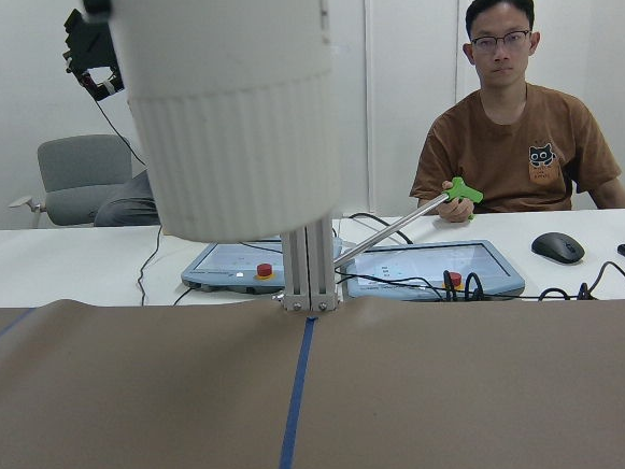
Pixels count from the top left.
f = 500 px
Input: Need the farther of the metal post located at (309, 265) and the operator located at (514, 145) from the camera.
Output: the operator
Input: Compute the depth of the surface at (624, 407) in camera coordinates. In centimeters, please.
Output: 43.7 centimeters
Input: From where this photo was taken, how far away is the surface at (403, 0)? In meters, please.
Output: 2.259 meters
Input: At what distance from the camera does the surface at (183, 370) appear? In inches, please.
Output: 20.9 inches
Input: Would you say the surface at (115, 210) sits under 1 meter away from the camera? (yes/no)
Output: no
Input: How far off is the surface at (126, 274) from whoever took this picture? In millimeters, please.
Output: 1061 millimeters
